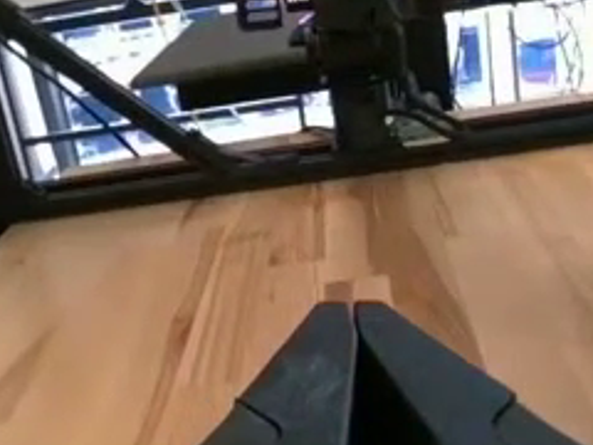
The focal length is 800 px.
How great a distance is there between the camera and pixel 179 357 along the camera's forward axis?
497mm

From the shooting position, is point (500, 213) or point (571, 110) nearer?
point (500, 213)

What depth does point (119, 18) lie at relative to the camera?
9.614 feet

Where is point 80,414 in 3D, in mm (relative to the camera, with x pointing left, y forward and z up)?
(122, 454, -107)

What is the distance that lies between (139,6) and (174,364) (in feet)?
8.609

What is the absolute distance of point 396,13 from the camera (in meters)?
0.548

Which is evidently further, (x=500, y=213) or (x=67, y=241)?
(x=67, y=241)

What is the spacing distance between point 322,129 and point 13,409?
1.554ft

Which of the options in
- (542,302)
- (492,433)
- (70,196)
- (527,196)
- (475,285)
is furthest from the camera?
(70,196)

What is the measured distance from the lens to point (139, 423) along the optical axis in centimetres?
43.4

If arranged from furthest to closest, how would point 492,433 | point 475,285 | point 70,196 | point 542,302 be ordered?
1. point 70,196
2. point 475,285
3. point 542,302
4. point 492,433

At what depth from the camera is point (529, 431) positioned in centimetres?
7.1

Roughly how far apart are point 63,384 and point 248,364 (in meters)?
0.114

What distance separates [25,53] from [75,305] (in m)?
0.285

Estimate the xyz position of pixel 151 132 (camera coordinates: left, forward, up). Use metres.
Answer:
(0.137, 0.758, 0.086)

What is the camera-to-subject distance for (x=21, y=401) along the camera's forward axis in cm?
47.5

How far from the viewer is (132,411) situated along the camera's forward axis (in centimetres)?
44.8

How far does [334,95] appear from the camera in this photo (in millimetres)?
746

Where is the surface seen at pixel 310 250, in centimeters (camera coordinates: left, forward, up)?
(-1.0, 61.8, -2.1)

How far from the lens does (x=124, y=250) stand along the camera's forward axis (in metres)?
0.680

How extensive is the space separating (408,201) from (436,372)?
0.604 metres

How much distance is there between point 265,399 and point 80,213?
2.444 feet

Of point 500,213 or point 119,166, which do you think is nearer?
point 500,213
